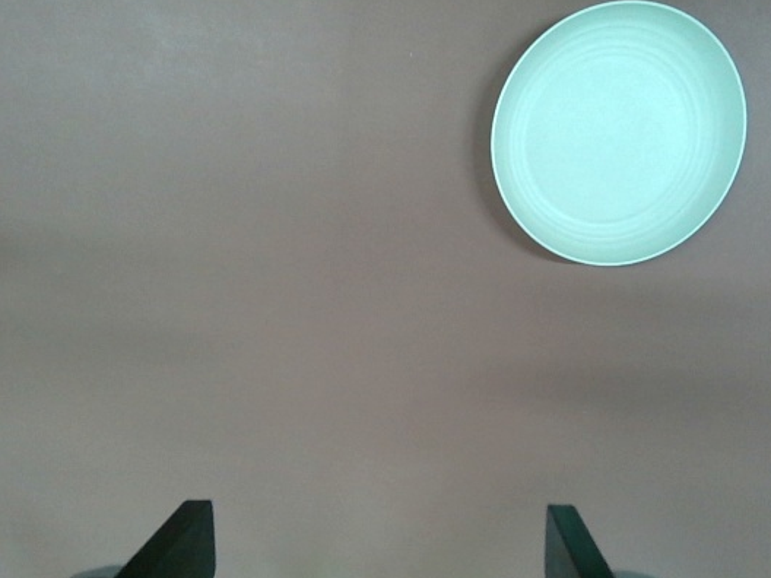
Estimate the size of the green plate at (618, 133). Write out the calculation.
True size: about 22.9 cm
Edges: (618, 2), (618, 264)
Size in the image = 264 - 2 = 262 px
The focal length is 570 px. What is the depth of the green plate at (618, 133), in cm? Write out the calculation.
Depth = focal length * true size / size in the image = 570 * 22.9 / 262 = 49.8 cm
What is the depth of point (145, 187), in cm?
54.0
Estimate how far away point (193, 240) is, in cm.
55.4
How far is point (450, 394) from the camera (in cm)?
60.0
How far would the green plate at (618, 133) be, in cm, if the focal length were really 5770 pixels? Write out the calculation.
Depth = focal length * true size / size in the image = 5770 * 22.9 / 262 = 504.3 cm
